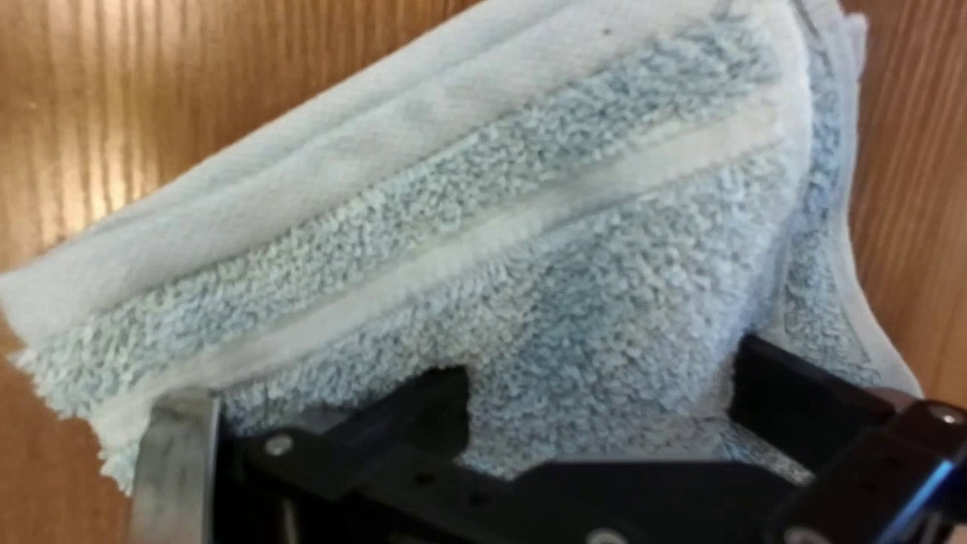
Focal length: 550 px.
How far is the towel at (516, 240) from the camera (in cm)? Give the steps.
Real span ~ 17.3 cm
Endpoints: (53, 249), (849, 234)
Span in the image = sqrt((849 - 53)**2 + (249 - 234)**2) = 796 px
Distance from the camera = focal length * real span / span in the image = 550 * 17.3 / 796 = 12.0 cm
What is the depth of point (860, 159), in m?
0.15
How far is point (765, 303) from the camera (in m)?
0.13
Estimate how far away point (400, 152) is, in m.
0.11
